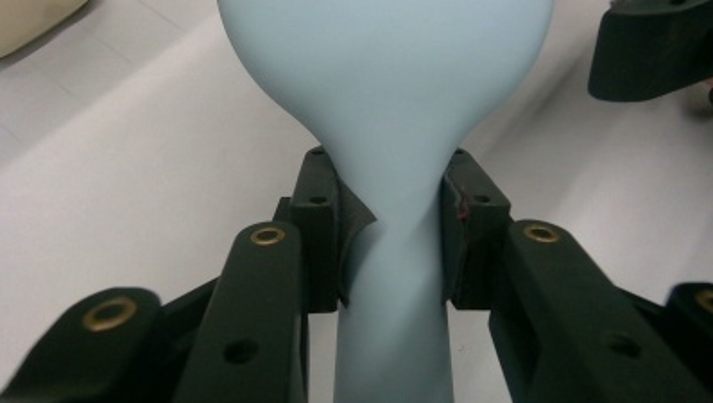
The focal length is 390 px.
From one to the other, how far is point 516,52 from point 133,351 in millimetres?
81

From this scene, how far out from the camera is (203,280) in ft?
0.515

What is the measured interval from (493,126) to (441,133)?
0.391 feet

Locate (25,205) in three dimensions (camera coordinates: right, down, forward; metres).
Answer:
(-0.142, 0.002, 0.169)

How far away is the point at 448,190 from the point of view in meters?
0.085

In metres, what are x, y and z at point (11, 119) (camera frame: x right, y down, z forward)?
(-0.162, -0.039, 0.184)

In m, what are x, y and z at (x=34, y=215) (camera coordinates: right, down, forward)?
(-0.137, 0.006, 0.167)

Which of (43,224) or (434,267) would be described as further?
(43,224)

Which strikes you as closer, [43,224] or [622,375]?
[622,375]

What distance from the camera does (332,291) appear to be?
0.272 ft

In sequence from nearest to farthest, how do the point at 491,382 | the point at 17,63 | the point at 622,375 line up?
1. the point at 622,375
2. the point at 491,382
3. the point at 17,63

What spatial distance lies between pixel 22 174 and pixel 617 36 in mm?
226

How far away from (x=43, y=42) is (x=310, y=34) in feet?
0.680

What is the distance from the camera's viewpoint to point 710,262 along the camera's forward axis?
163 millimetres

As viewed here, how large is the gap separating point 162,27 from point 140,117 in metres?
0.056

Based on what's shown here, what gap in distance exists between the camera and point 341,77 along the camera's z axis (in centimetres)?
7.4

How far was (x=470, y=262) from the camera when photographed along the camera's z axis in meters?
0.078

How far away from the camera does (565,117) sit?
18.9 centimetres

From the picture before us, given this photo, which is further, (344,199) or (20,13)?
(20,13)

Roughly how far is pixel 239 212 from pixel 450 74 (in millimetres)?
120

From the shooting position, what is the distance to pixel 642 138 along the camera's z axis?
186mm

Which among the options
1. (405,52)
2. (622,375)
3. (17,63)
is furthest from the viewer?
(17,63)

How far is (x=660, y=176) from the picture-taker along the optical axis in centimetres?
17.8
